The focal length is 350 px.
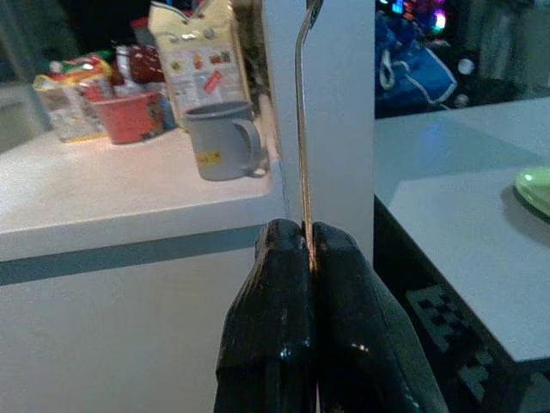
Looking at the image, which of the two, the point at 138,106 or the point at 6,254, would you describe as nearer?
the point at 6,254

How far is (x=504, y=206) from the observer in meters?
0.43

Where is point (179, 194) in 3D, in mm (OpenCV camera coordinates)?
(-110, -12, 386)

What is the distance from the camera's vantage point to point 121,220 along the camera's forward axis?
0.36m

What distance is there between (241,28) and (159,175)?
0.35 meters

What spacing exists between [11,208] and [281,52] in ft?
1.24

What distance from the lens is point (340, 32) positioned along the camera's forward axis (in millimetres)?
292

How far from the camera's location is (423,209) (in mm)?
450

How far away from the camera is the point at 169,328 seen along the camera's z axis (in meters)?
0.44

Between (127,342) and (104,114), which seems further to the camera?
(104,114)

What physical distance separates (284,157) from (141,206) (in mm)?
161

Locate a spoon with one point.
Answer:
(301,130)

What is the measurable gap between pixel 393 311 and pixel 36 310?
48.7 centimetres

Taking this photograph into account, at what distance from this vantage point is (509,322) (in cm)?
28.2

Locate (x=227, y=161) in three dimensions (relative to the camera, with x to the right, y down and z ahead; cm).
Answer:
(-5.7, -4.9, 38.7)

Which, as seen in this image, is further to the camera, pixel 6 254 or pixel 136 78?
pixel 136 78

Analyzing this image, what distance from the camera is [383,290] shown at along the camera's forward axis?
7.0 centimetres

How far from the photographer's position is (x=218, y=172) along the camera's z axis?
1.295ft
